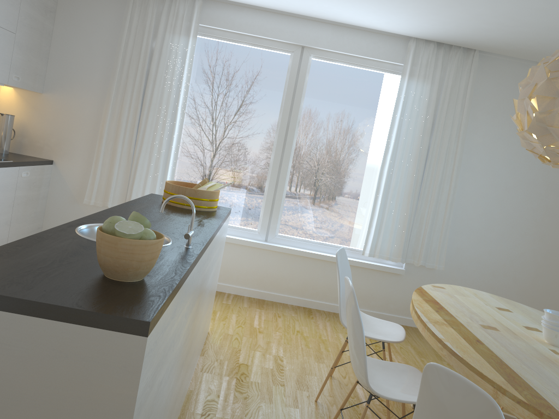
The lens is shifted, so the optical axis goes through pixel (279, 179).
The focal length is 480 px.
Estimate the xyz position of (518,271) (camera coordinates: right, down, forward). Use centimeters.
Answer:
(232, 91, 470)

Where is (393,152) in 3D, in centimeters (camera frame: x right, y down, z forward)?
(107, -25, 454)

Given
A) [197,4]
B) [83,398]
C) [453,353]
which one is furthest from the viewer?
[197,4]

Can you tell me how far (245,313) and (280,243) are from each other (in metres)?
0.82

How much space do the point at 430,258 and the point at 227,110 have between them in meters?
2.40

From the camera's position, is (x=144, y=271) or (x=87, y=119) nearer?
(x=144, y=271)

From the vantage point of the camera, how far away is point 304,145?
15.4ft

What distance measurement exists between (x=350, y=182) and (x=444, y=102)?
1.15 meters

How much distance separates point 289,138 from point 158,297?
3383 millimetres

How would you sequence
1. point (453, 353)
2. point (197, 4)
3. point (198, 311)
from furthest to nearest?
point (197, 4), point (198, 311), point (453, 353)

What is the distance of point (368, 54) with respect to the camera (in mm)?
4563

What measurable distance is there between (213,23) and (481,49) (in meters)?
2.48

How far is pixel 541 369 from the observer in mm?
2051

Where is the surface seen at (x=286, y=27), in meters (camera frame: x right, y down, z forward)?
(0.06, -1.42, 4.54)

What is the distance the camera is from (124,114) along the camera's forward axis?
14.7ft

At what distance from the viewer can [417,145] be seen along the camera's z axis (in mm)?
4527

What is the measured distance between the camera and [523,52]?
14.0 feet

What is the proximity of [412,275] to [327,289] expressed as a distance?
0.83 m

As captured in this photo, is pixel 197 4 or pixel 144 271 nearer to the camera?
pixel 144 271

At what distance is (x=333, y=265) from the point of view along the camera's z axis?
15.3ft

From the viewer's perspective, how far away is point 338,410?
2452mm

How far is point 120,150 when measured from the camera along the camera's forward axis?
4.50m

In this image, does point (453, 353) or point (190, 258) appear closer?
point (190, 258)
